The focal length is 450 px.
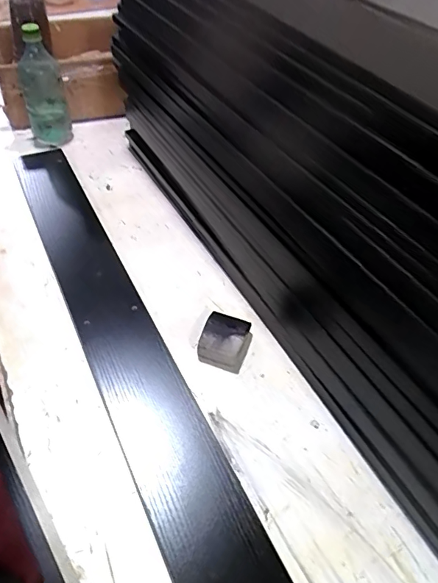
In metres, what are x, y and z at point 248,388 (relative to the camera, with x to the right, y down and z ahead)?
(0.035, 0.120, 0.560)

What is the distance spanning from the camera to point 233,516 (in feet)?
1.440

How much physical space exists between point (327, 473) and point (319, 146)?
1.109 feet

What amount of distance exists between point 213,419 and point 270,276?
0.616 feet

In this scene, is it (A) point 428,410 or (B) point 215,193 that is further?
(B) point 215,193

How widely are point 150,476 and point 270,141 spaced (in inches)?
14.54

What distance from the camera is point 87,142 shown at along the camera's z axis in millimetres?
944

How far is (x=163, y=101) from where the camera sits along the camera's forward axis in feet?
2.241

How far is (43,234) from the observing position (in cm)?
72.7

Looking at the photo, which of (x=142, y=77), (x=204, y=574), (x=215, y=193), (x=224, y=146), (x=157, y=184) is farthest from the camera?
(x=157, y=184)

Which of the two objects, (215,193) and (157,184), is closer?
(215,193)

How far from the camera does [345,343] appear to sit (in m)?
0.481

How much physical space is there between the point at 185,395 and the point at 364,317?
22.3cm

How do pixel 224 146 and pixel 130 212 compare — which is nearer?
pixel 224 146

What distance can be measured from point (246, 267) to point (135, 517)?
341mm

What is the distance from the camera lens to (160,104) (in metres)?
0.696

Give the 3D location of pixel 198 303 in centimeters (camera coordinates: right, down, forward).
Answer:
(-3.1, 1.7, 65.0)

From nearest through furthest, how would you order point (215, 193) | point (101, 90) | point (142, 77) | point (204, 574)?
point (204, 574) → point (215, 193) → point (142, 77) → point (101, 90)

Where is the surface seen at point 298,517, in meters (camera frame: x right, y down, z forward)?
(0.080, 0.229, 0.458)

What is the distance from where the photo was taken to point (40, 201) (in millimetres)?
778

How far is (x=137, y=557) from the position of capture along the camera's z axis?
413mm

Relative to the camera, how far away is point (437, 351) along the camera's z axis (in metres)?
0.370

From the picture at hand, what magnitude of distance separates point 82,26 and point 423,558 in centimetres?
124.9
